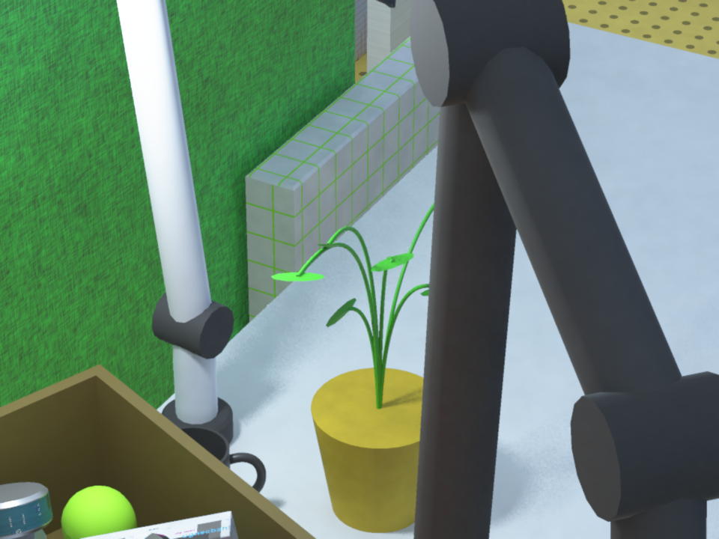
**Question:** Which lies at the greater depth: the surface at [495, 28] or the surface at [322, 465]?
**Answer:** the surface at [322, 465]

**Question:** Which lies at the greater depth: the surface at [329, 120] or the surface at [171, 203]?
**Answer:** the surface at [329, 120]

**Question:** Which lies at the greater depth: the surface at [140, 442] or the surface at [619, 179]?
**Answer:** the surface at [619, 179]

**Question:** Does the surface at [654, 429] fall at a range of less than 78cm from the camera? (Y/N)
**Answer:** N

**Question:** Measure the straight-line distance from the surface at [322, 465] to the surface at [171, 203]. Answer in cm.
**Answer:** about 35cm

